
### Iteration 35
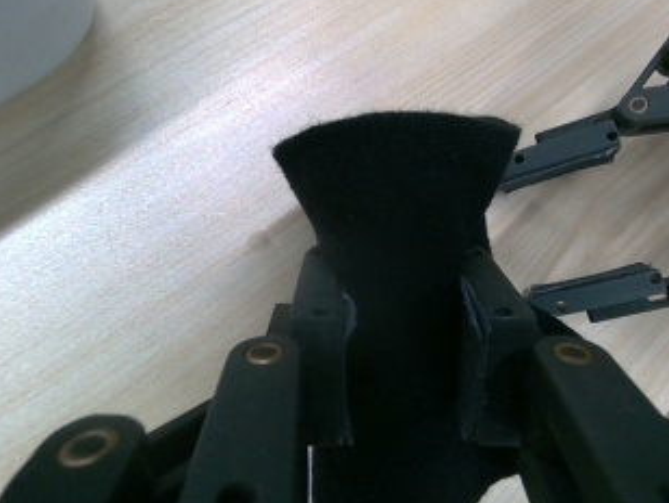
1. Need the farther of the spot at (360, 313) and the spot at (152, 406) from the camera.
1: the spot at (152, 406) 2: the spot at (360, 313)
1
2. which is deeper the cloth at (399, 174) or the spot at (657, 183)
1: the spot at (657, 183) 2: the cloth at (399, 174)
1

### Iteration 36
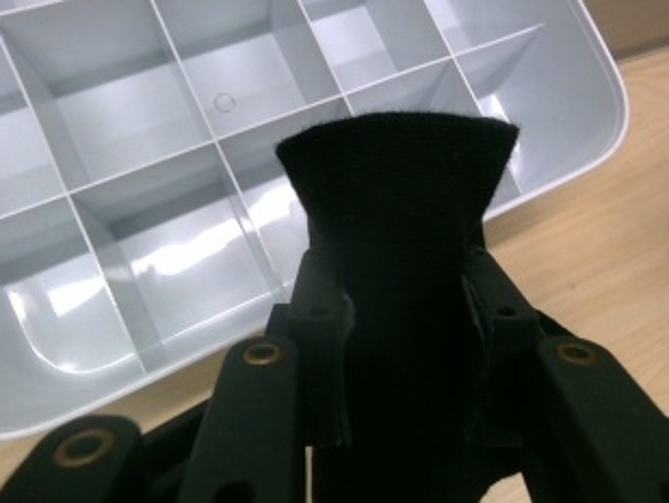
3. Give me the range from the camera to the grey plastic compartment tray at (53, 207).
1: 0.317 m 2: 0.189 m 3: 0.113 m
2
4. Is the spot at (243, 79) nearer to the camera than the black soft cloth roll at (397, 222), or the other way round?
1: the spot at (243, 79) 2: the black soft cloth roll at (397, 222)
2
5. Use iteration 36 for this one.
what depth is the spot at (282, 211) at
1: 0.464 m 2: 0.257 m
2
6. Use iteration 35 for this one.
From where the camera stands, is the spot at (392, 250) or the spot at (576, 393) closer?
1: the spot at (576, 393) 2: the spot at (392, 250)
1
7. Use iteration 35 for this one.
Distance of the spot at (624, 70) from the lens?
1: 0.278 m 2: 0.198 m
2
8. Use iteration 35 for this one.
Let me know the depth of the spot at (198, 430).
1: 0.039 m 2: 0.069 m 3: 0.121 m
2
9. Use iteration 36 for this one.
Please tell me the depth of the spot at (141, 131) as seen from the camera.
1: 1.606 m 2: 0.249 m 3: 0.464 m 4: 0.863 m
2
